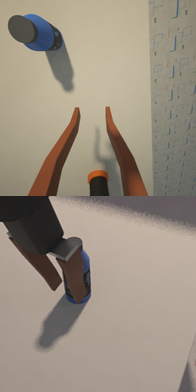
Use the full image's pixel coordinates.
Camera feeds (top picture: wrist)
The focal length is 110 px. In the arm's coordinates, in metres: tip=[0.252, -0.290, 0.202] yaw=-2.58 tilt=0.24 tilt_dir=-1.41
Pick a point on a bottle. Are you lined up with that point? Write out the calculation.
Bottle: pixel (35, 33)
Going straight down, the gripper lands at: (89, 81)
Error right in the image ~ -0.068 m
Error up in the image ~ 0.103 m
Image right, in the arm's axes = (cos(yaw), sin(yaw)) = (cos(-2.58), sin(-2.58)) = (-0.846, -0.533)
Image up, in the arm's axes = (-sin(yaw), cos(yaw)) = (0.533, -0.846)
Move = error right * image right + error up * image up = -0.068 * (-0.846, -0.533) + 0.103 * (0.533, -0.846) = (0.112, -0.051) m
Target = tip + move = (0.252, -0.290) + (0.112, -0.051) = (0.364, -0.341) m
Distance to move = sqrt(0.112**2 + (-0.051)**2) = 0.123 m
Lined up (within 0.02 m)? 0.123 >= 0.02, so no
